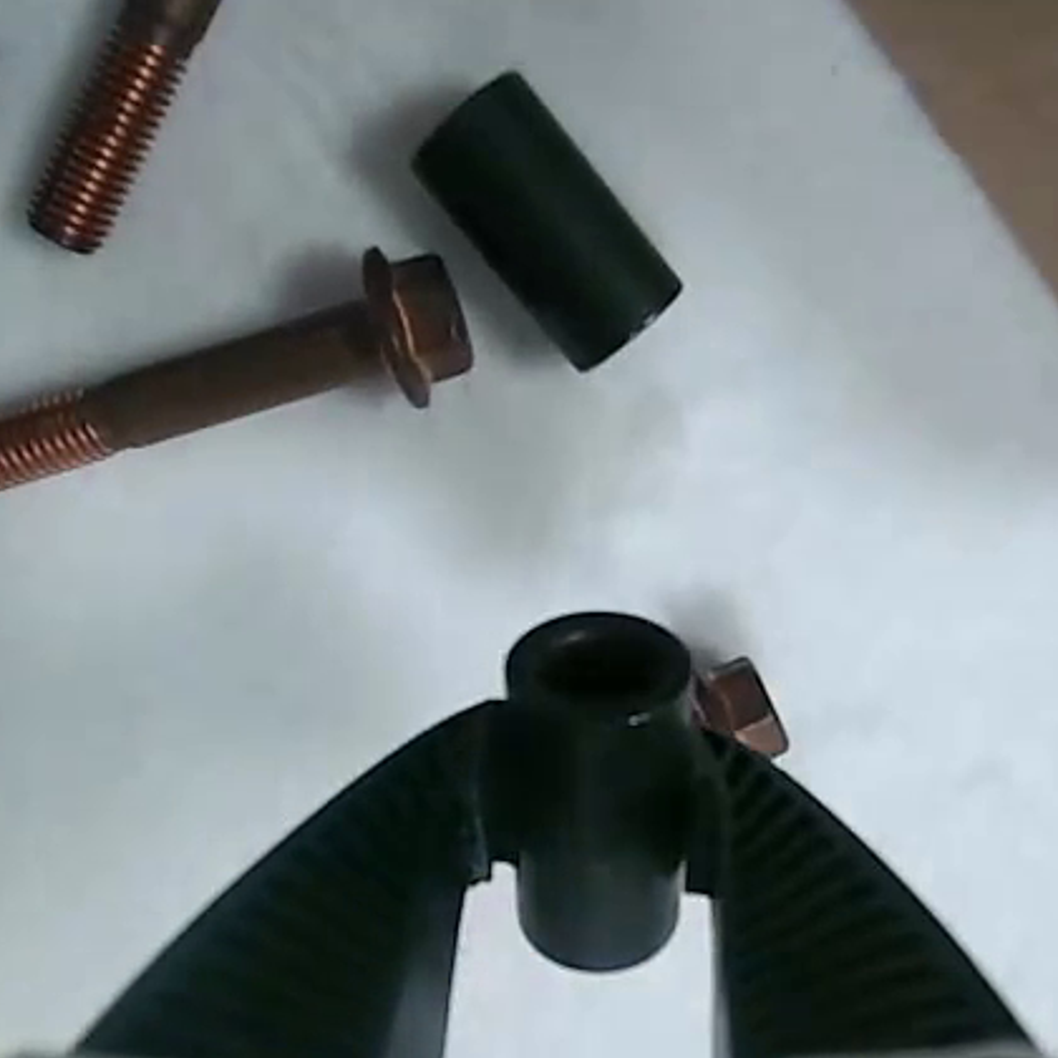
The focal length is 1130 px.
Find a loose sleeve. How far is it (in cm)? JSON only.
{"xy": [545, 220], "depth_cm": 13.4}
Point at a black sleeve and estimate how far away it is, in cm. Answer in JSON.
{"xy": [598, 784], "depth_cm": 11.2}
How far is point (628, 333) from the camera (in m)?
0.14
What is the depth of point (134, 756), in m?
0.16
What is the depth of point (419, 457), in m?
0.15
